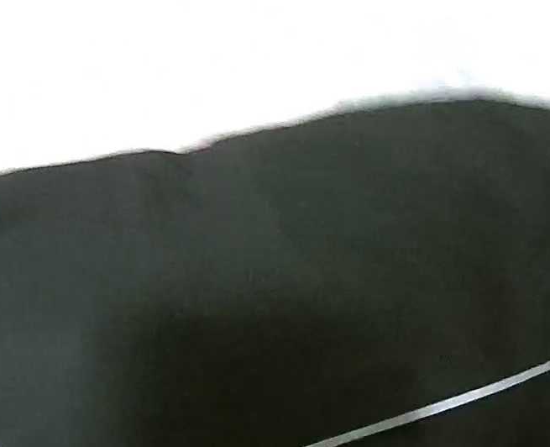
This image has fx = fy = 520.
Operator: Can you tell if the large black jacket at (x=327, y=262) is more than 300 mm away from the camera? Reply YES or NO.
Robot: NO.
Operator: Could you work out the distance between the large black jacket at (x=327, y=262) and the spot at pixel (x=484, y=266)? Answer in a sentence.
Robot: They're about 57 mm apart.
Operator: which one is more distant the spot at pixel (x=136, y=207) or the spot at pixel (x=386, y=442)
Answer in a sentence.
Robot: The spot at pixel (x=136, y=207) lies farther out.
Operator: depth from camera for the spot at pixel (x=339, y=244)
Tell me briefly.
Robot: Depth: 180 mm.
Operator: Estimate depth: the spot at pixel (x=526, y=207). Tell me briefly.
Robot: Looks like 189 mm.
